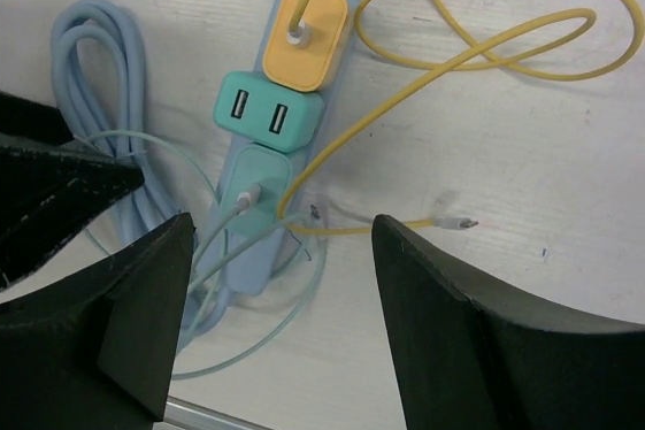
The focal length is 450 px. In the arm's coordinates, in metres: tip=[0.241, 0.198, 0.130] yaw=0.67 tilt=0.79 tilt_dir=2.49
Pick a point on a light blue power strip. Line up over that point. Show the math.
Light blue power strip: pixel (247, 274)
Where the gripper would land: (333, 178)
Error right in the image ≈ -0.044 m
Error up in the image ≈ -0.052 m
Image right, in the arm's axes = (cos(yaw), sin(yaw)) = (cos(0.67), sin(0.67)) = (0.784, 0.621)
Image up, in the arm's axes = (-sin(yaw), cos(yaw)) = (-0.621, 0.784)
Move = error right × image right + error up × image up = -0.044 × (0.784, 0.621) + (-0.052) × (-0.621, 0.784) = (-0.002, -0.068) m
Target = tip + move = (0.241, 0.198) + (-0.002, -0.068) = (0.239, 0.130) m
Length of the move = √((-0.002)² + (-0.068)²) = 0.068 m
Lined up before the move (within 0.02 m)? 0.068 ≥ 0.02, so no
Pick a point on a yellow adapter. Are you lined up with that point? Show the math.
Yellow adapter: pixel (304, 67)
Where the gripper would land: (333, 178)
Error right in the image ≈ -0.002 m
Error up in the image ≈ 0.055 m
Image right, in the arm's axes = (cos(yaw), sin(yaw)) = (cos(0.67), sin(0.67)) = (0.784, 0.621)
Image up, in the arm's axes = (-sin(yaw), cos(yaw)) = (-0.621, 0.784)
Move = error right × image right + error up × image up = -0.002 × (0.784, 0.621) + 0.055 × (-0.621, 0.784) = (-0.036, 0.042) m
Target = tip + move = (0.241, 0.198) + (-0.036, 0.042) = (0.205, 0.240) m
Length of the move = √((-0.036)² + 0.042²) = 0.055 m
Lined up (within 0.02 m)? 0.055 ≥ 0.02, so no
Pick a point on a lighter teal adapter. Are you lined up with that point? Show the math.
Lighter teal adapter: pixel (278, 117)
Where the gripper would land: (333, 178)
Error right in the image ≈ -0.013 m
Error up in the image ≈ 0.036 m
Image right, in the arm's axes = (cos(yaw), sin(yaw)) = (cos(0.67), sin(0.67)) = (0.784, 0.621)
Image up, in the arm's axes = (-sin(yaw), cos(yaw)) = (-0.621, 0.784)
Move = error right × image right + error up × image up = -0.013 × (0.784, 0.621) + 0.036 × (-0.621, 0.784) = (-0.033, 0.020) m
Target = tip + move = (0.241, 0.198) + (-0.033, 0.020) = (0.208, 0.218) m
Length of the move = √((-0.033)² + 0.020²) = 0.039 m
Lined up (within 0.02 m)? 0.039 ≥ 0.02, so no
